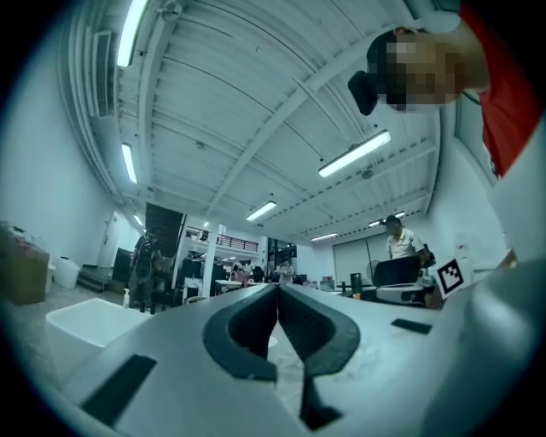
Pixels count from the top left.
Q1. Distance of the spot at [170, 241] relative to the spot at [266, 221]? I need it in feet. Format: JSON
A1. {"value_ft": 12}

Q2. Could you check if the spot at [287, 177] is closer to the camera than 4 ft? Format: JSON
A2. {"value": false}

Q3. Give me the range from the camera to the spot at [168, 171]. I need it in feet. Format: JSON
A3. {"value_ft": 7}

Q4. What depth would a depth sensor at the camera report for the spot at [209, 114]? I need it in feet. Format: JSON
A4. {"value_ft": 4}

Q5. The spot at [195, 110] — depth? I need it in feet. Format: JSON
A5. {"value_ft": 4}

